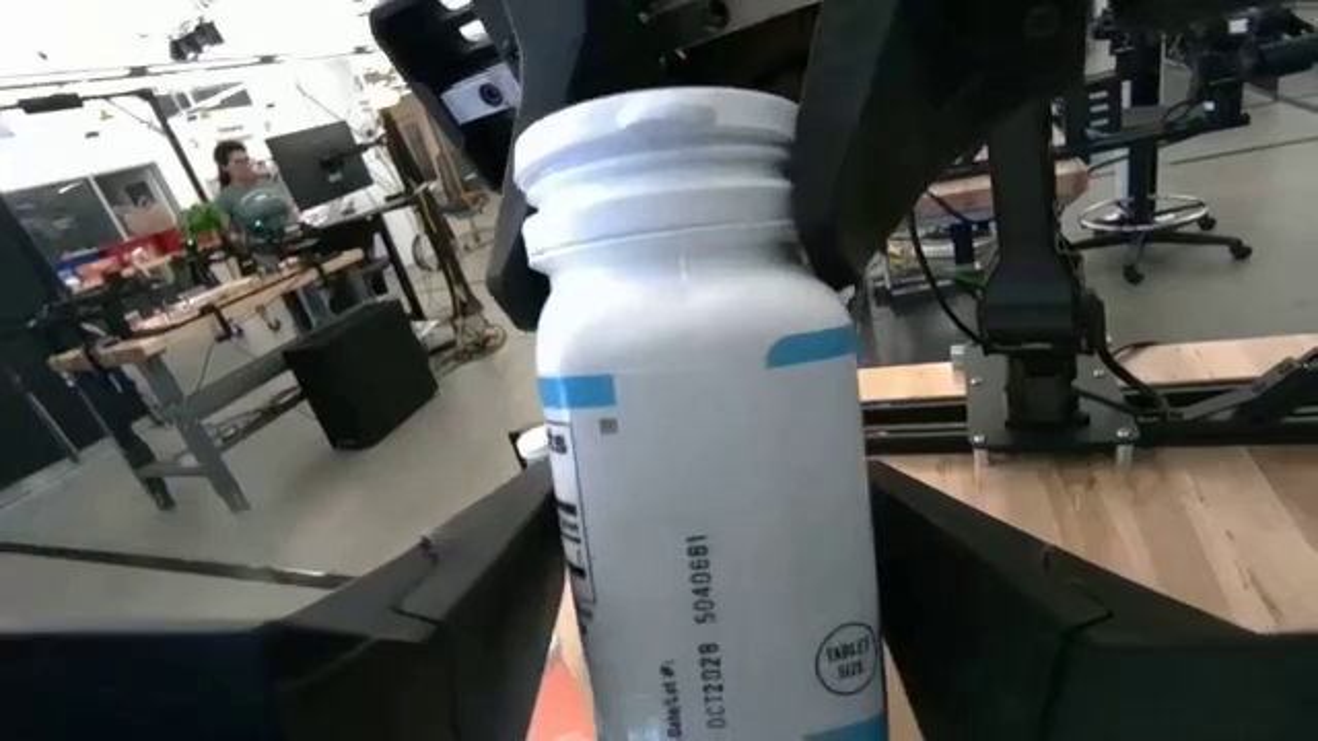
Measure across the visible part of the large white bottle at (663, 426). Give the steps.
True span ≈ 3.8 cm
Edges: (550, 439), (857, 404)
Span in pixels = √((857 − 550)² + (439 − 404)²) = 309 px
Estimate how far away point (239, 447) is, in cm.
361.0
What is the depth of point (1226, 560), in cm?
42.8
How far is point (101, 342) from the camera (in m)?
2.861
